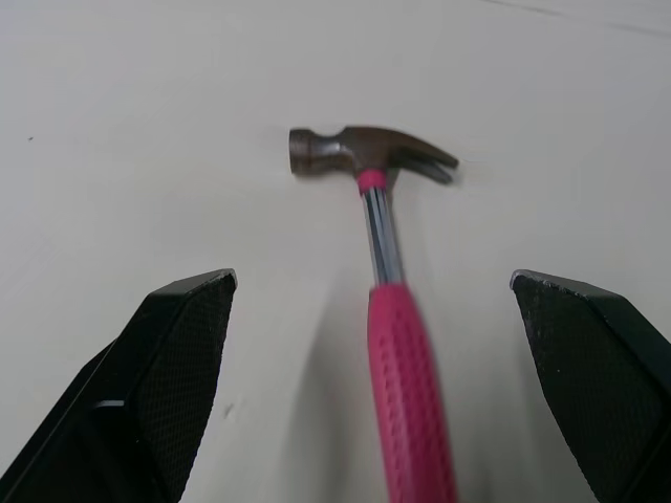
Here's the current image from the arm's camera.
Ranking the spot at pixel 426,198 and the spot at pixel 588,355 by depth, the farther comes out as the spot at pixel 426,198.
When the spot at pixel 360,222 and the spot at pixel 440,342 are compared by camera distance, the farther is the spot at pixel 360,222.
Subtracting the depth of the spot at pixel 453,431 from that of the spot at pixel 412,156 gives 5cm.
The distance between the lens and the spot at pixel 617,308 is 7cm.
